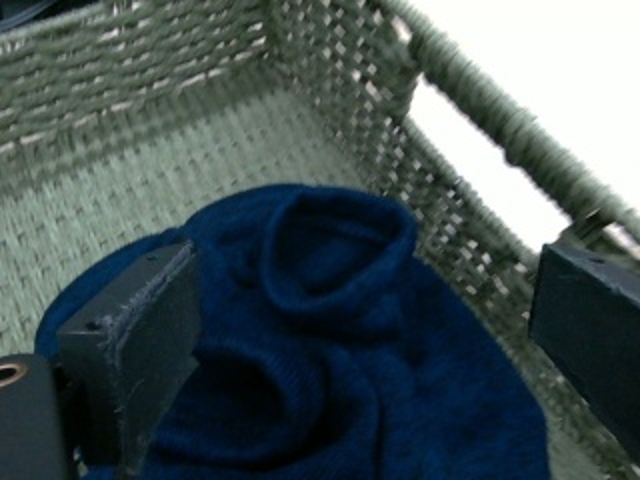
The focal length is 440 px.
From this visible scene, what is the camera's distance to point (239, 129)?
0.916 feet

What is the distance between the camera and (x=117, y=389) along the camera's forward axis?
0.06 metres

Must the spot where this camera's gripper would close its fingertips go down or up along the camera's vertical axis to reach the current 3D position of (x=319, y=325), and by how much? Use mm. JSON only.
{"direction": "down", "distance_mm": 25}

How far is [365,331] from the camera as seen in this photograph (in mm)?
162

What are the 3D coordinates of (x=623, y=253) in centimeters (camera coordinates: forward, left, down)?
(11.8, -8.4, 0.4)

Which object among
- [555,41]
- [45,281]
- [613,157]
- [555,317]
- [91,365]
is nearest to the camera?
[91,365]

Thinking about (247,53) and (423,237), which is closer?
(423,237)

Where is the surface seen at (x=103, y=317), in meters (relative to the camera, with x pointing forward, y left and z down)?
(0.066, 0.033, 0.012)

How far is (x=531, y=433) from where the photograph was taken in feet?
0.56

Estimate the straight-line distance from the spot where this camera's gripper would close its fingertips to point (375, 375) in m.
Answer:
0.06

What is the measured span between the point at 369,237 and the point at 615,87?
0.25 metres

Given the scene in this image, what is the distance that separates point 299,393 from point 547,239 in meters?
0.17

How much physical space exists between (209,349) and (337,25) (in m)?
0.16

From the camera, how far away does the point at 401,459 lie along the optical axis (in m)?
0.15

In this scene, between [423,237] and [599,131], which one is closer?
[423,237]

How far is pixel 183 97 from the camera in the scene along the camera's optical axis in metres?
0.29

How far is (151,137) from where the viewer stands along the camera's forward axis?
0.28 metres

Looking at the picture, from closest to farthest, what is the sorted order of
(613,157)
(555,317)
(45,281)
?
(555,317)
(45,281)
(613,157)

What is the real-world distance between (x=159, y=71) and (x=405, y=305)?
0.22 metres

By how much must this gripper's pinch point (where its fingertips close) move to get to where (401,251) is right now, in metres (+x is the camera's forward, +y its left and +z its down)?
(0.052, -0.019, -0.003)

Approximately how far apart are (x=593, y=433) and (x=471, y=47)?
0.890 ft

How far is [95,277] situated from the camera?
0.21 m

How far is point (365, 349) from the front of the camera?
0.539 feet

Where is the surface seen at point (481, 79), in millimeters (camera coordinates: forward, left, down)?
(139, -52, -52)

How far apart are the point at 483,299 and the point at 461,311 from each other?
0.01m

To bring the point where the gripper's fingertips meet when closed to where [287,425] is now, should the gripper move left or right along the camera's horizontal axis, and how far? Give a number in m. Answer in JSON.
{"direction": "left", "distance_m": 0.024}
